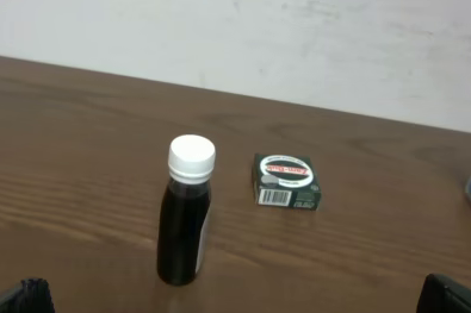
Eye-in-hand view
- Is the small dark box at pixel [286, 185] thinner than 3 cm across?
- No
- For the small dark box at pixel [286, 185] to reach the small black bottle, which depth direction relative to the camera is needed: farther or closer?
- Closer
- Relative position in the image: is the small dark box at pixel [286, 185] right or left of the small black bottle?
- Right
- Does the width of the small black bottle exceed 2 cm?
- Yes
